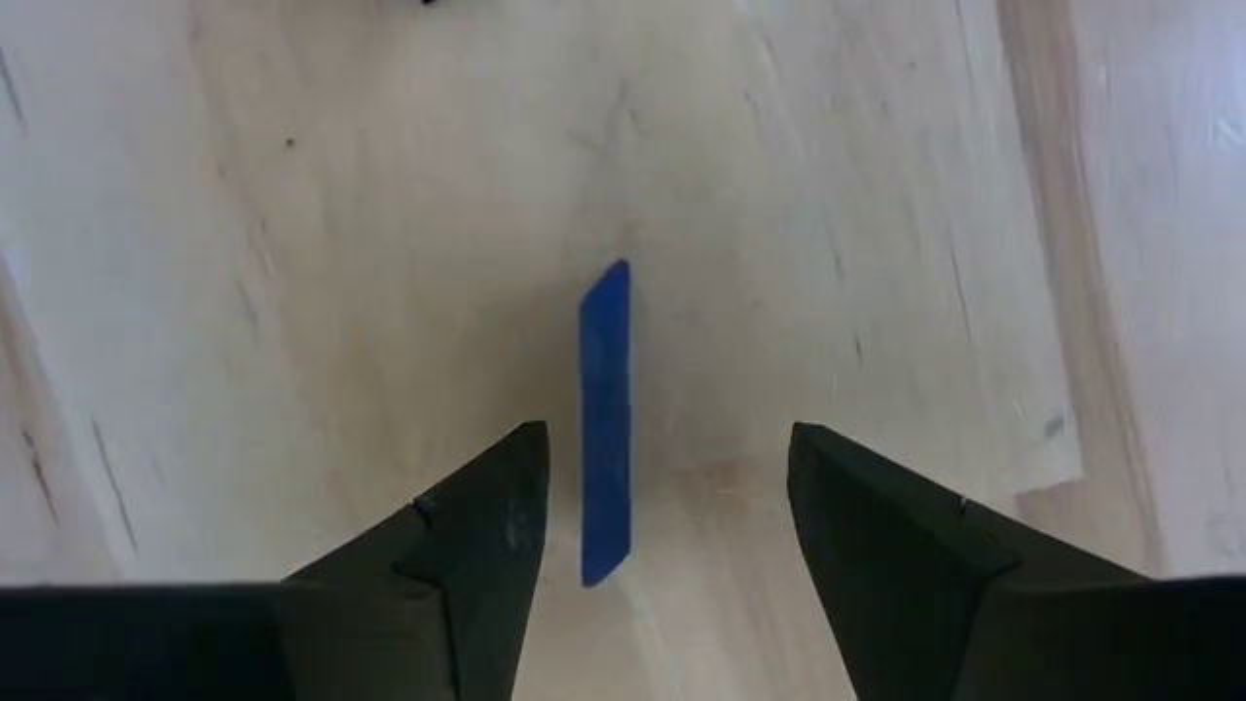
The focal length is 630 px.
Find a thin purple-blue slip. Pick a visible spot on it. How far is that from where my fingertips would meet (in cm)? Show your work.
Where the fingertips would meet: at (679, 453), depth ≈ 10.9 cm
Thin purple-blue slip: at (608, 300), depth ≈ 10.7 cm
Forward = object depth − fingertip depth = 10.7 − 10.9 = -0.2 cm
Right of the fingertips ≈ -1.2 cm
Down from the fingertips ≈ -2.6 cm
Straight-line distance = √(forward² + right² + down²) = √((-0.2)² + (-1.2)² + (-2.6)²) = 2.9 cm
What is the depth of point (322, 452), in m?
0.113
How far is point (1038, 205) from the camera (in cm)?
10.8
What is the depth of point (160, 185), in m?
0.109
